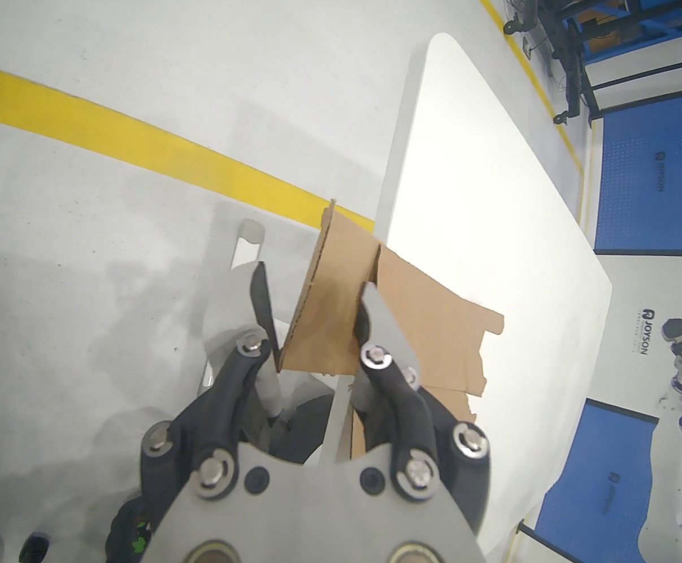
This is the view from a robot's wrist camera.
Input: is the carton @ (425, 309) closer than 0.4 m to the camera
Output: yes
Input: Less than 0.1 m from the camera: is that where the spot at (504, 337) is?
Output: no
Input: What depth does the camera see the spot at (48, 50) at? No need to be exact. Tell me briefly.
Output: About 0.44 m.
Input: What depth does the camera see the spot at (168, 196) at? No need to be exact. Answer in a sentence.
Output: That's 0.60 m.
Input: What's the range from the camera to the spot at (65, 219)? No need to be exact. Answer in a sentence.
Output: I'd say 0.48 m.
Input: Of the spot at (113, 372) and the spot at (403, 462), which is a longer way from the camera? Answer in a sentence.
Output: I'd go with the spot at (113, 372).
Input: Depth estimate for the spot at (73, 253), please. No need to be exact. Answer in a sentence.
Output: It's 0.49 m away.
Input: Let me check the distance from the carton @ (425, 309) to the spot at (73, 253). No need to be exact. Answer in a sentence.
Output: I'd say 0.68 m.
